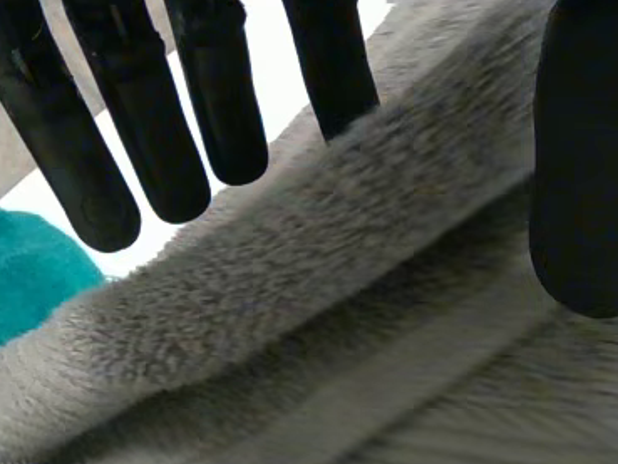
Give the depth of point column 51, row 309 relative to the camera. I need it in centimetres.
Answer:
25.4 centimetres.
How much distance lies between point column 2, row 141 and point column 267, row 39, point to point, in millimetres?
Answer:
286 millimetres.
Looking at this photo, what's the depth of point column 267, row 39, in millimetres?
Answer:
453 millimetres.
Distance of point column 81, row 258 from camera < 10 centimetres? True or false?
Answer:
False.
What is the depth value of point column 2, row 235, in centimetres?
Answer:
35.4 centimetres.
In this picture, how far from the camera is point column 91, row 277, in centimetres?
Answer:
27.4 centimetres.
